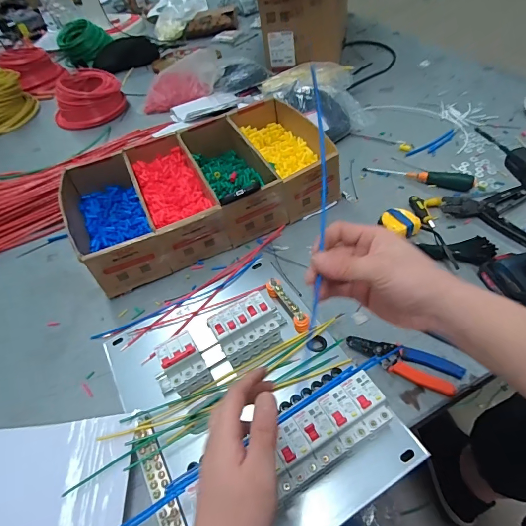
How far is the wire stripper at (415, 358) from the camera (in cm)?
53.1
